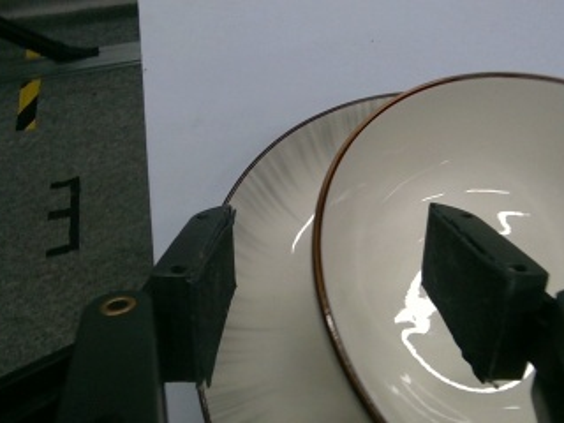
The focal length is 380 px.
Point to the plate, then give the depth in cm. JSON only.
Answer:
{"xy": [279, 219], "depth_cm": 15.5}

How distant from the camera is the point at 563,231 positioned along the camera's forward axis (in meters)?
0.140

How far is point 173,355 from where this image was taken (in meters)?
0.072

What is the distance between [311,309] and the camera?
0.484 feet

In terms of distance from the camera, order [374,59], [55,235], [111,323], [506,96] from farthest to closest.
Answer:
1. [55,235]
2. [374,59]
3. [506,96]
4. [111,323]

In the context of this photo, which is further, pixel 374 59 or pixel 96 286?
pixel 96 286

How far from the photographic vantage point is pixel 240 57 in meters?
0.222

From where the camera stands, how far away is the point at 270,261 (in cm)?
15.0

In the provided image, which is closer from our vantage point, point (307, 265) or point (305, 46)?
point (307, 265)

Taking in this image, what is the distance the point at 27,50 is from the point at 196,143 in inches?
54.71

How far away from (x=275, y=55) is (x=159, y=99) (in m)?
0.071

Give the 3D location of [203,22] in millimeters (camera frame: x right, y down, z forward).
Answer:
(-49, -118, 238)

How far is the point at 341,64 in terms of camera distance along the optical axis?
8.59 inches

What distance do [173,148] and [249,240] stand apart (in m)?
0.076

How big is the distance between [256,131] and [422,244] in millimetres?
97

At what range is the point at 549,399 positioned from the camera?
0.063 meters

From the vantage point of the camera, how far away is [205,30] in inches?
9.21

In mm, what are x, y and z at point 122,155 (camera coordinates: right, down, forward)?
(-425, -148, 1029)
